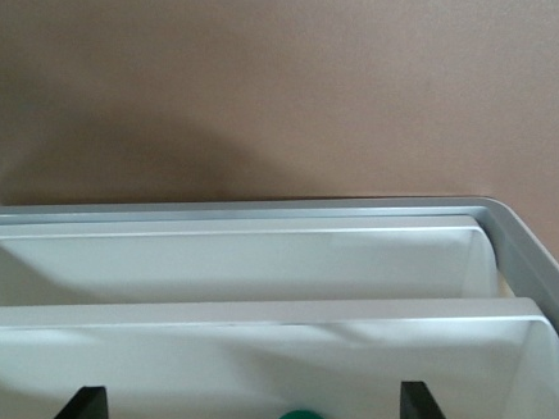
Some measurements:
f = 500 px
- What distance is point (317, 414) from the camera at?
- about 8.3 inches
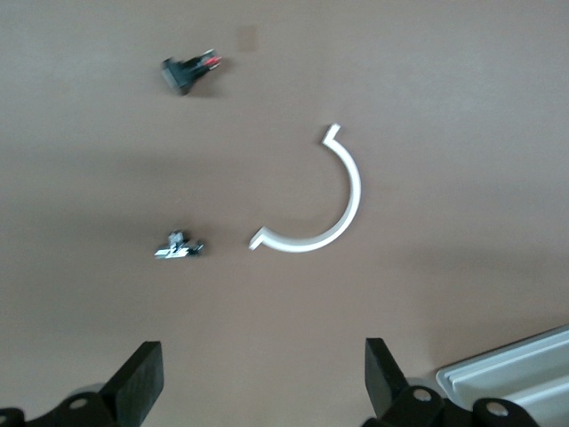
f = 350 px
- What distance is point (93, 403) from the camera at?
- about 4.1 inches
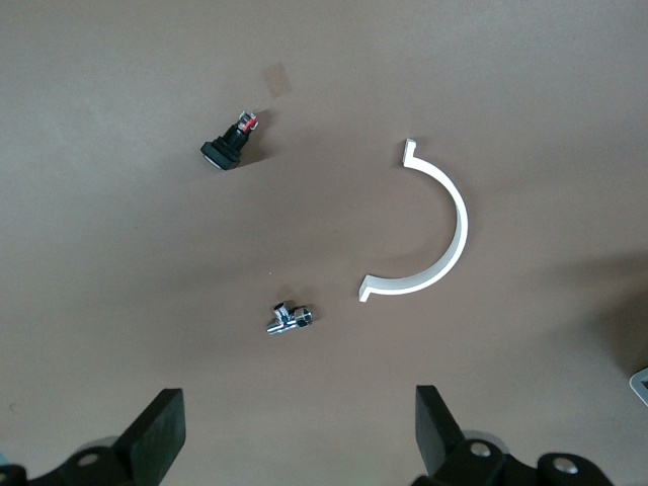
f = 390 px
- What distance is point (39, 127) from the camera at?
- about 17.5 inches
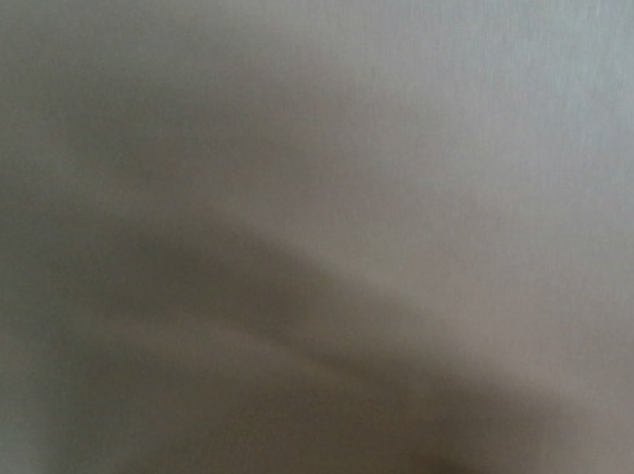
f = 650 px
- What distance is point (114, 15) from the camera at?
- about 9.4 inches
